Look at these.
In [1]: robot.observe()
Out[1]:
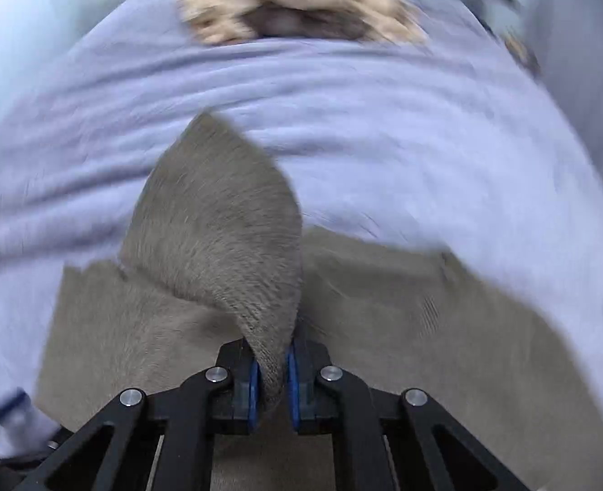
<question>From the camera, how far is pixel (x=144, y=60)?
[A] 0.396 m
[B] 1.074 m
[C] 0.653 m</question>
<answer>A</answer>
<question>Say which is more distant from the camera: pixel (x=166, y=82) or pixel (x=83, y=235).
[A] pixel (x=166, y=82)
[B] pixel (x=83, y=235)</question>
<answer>A</answer>
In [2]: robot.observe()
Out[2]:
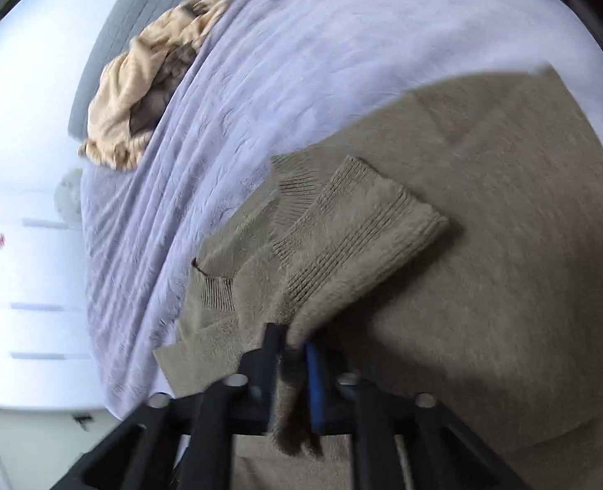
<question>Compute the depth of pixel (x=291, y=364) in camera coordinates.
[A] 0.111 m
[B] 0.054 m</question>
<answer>A</answer>
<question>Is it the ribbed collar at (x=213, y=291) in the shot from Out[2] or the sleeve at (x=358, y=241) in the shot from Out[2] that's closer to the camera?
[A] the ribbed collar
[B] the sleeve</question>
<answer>B</answer>
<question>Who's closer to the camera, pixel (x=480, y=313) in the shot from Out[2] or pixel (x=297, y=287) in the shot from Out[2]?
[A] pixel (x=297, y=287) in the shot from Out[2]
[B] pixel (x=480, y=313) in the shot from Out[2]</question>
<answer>B</answer>
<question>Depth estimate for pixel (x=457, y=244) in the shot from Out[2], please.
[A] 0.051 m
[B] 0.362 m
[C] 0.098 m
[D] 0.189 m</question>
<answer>C</answer>
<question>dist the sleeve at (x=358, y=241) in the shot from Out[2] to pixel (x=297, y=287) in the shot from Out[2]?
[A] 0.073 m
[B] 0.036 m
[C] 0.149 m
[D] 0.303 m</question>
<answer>B</answer>
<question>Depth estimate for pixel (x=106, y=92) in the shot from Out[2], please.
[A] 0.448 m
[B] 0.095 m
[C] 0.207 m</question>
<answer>A</answer>
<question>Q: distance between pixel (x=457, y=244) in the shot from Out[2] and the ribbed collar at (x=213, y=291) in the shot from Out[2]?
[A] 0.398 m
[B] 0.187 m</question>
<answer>B</answer>
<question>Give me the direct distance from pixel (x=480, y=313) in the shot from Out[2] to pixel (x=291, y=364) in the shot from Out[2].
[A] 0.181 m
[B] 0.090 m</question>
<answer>B</answer>
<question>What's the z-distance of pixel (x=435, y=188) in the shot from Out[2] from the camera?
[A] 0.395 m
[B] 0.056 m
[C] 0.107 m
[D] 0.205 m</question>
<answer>C</answer>
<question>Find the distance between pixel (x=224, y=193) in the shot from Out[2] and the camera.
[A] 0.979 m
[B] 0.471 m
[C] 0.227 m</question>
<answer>C</answer>
